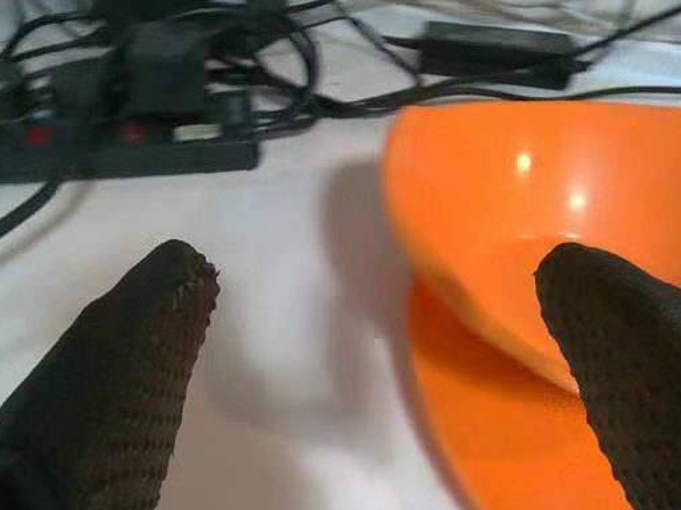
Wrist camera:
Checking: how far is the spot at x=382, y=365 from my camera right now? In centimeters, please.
21.5 centimeters
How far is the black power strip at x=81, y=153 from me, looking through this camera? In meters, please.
0.301 meters
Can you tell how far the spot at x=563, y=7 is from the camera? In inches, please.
17.8 inches
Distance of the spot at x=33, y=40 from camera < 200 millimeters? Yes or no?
No
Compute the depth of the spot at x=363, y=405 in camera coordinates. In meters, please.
0.200 meters
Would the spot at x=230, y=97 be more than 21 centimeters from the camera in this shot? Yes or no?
Yes
